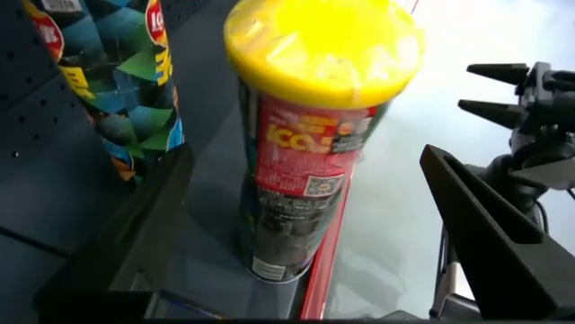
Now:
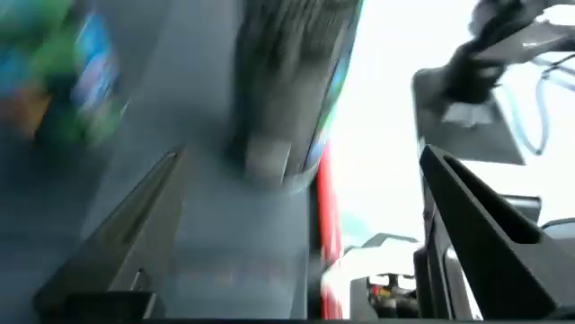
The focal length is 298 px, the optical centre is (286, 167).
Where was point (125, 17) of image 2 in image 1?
[204, 99]
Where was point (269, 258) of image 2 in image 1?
out of view
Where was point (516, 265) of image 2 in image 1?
on the gripper
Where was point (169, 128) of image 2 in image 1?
[210, 199]
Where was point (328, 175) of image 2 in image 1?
[320, 269]
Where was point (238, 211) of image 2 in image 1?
[241, 281]
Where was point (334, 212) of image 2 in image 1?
[316, 303]
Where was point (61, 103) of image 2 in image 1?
[143, 172]
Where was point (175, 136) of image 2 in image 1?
[213, 206]
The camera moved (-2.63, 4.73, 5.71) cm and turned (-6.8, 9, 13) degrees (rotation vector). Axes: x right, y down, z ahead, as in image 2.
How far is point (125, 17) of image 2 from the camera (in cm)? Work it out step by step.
In image 1: (204, 99)
Lens distortion: small
Corrected for the turn = (204, 99) rotated by (6.8, -9, -13) degrees = (128, 83)
Parallax in y = 83 − 17 = 66 px
Pixels from centre = 83 − 167 = -84 px
Depth = (focal length × move down − pixels from centre × move ahead) ÷ parallax = (298 × 4.73 − (-84) × 5.71) ÷ 66 = (1409.54 − (-479.64)) ÷ 66 = 1889.18 ÷ 66 = 28.6 cm
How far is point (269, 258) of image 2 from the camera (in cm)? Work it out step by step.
In image 1: out of view, so can't triangulate
Depth by eye ≈ 17.7 cm
